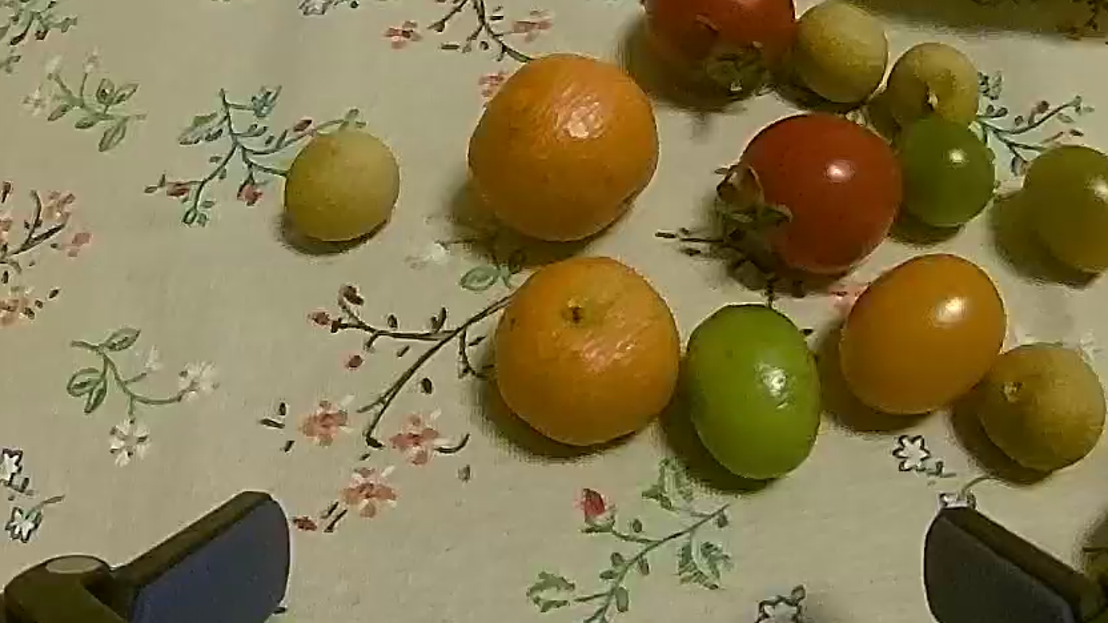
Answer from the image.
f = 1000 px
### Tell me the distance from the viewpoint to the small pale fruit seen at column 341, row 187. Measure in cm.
Around 21.7 centimeters.

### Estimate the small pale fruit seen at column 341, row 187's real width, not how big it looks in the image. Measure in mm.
27 millimeters wide.

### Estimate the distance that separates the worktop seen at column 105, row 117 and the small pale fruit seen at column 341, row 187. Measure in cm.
Approximately 9.1 centimeters.

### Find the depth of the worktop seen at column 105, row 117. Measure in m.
0.251 meters or so.

